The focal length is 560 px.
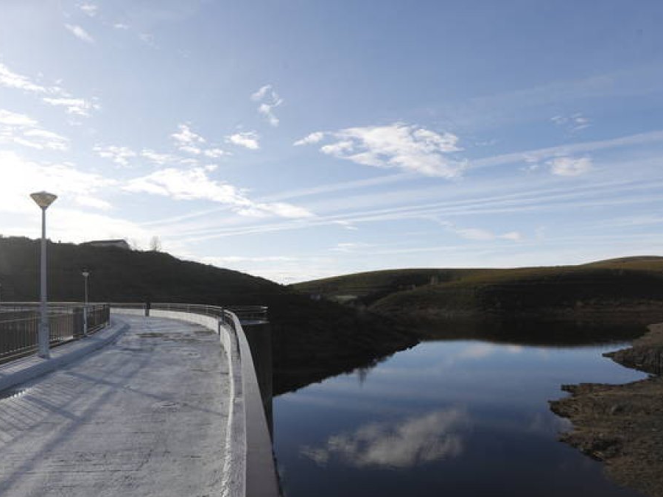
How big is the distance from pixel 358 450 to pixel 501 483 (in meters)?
6.44

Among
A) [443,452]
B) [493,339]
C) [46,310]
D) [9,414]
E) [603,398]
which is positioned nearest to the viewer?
[9,414]

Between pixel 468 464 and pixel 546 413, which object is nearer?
pixel 468 464

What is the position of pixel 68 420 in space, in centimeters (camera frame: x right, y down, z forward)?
(-421, 275, 885)

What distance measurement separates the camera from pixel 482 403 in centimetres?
3450

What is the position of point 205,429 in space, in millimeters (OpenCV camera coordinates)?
(-1838, 2651, 8149)

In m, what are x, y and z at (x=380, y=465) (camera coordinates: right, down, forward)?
(2.03, 9.06, 23.54)

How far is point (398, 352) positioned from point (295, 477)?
40.6 metres

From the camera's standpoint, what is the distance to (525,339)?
227 ft

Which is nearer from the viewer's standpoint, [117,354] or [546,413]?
[117,354]

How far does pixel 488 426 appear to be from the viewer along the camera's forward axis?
2910 cm

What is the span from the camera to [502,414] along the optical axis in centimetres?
3160

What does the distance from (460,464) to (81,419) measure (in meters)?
18.7

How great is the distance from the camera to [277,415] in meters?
33.0

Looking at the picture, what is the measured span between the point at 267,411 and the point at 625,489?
491 inches

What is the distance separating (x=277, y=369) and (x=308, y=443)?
2347 cm

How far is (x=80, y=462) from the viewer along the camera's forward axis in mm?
6777

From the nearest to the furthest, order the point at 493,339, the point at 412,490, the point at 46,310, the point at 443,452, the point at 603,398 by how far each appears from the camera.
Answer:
the point at 46,310 < the point at 412,490 < the point at 443,452 < the point at 603,398 < the point at 493,339

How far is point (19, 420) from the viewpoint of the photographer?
879 cm

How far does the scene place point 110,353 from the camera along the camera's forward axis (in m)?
18.0

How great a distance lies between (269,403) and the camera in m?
22.2

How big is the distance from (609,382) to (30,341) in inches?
1424

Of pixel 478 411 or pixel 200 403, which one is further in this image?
pixel 478 411
